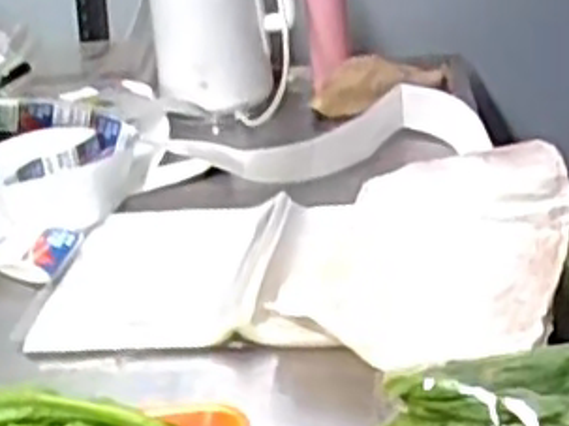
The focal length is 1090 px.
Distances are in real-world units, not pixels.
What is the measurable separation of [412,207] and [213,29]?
43.1cm

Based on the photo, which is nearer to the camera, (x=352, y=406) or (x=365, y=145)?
(x=352, y=406)

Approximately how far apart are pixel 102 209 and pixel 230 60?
31.5 centimetres

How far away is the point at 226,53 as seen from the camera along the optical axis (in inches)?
53.69

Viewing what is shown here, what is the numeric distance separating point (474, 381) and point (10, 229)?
1.990 feet

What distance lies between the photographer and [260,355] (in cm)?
93.2

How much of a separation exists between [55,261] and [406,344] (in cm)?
36.1

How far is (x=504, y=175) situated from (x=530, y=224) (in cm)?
5.1

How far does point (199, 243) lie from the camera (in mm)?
1187

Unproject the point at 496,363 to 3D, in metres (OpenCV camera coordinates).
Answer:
(0.142, 0.101, 0.720)

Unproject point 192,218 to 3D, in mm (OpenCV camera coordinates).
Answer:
(-96, 6, 1159)

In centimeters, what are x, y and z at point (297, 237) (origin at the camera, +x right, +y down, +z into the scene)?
(1.4, 2.4, 108.7)

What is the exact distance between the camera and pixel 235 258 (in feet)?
3.944

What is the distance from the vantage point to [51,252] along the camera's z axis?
1.058 metres

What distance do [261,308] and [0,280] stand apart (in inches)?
11.83

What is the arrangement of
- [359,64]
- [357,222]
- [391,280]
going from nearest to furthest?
[391,280], [357,222], [359,64]

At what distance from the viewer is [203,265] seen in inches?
47.44

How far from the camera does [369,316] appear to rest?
943mm

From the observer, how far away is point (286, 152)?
119.6cm

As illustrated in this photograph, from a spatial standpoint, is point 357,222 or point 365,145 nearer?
point 357,222

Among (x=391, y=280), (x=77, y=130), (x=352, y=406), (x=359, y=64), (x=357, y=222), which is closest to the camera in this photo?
(x=352, y=406)

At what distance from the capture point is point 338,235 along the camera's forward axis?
105.6 cm

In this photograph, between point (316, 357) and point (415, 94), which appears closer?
point (316, 357)
